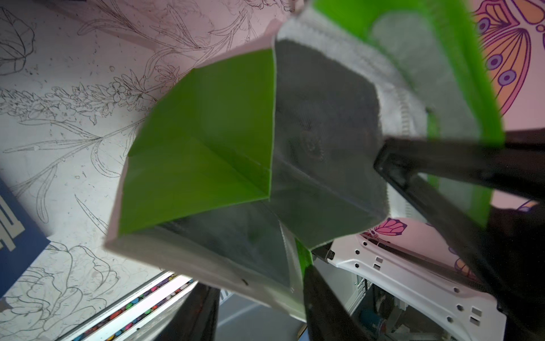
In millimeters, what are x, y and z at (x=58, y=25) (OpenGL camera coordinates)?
(-233, 151, -216)

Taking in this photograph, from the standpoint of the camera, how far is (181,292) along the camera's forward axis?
0.335 m

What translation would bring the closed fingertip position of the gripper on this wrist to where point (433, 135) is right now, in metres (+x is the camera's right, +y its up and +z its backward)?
(0.070, 0.063, 0.017)

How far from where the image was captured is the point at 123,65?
255 millimetres

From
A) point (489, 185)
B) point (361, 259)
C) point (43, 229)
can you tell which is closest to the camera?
point (489, 185)

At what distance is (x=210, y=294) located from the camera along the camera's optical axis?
0.067 metres

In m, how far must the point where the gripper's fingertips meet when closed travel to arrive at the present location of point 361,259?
0.271

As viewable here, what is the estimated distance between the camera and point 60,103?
22.4 cm

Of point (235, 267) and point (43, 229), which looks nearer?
point (235, 267)

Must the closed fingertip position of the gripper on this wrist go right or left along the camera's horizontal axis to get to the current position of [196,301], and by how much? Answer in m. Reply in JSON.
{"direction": "left", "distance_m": 0.022}

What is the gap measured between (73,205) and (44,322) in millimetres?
142

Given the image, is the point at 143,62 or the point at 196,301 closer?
the point at 196,301

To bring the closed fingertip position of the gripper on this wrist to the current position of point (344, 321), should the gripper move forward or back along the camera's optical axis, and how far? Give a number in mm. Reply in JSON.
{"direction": "back", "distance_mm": 33}

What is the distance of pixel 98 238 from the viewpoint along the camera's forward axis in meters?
0.259

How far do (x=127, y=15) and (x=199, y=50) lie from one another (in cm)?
9.6

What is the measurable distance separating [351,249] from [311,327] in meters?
0.271

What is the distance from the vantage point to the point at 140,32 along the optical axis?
0.261 m

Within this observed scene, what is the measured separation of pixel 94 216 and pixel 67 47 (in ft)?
0.643

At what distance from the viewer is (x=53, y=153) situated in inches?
8.87

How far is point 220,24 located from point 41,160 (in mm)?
305

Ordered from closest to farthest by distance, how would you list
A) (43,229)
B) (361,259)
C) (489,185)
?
(489,185)
(43,229)
(361,259)

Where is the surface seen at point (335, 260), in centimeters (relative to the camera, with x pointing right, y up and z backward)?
(11.9, -14.2, -31.3)

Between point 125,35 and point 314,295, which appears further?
point 125,35

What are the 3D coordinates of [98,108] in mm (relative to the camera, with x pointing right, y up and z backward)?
(-211, 70, -244)

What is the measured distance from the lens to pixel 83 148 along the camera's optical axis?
0.788 ft

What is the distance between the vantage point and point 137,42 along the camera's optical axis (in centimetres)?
26.1

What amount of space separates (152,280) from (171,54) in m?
0.331
